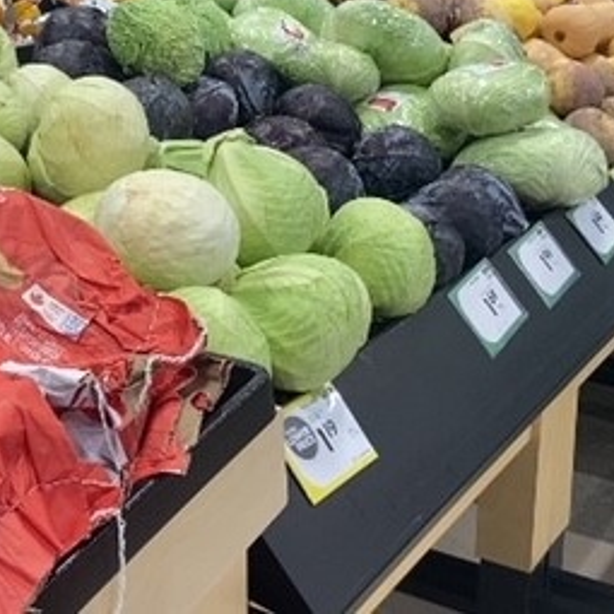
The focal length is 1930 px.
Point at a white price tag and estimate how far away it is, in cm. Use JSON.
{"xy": [323, 444], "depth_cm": 218.8}
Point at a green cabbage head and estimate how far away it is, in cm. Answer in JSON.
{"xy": [307, 316], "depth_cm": 218.4}
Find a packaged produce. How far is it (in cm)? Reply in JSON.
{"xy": [37, 314], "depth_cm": 179.7}
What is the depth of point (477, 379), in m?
2.490
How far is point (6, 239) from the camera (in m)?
1.845
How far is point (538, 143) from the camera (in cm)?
284.2
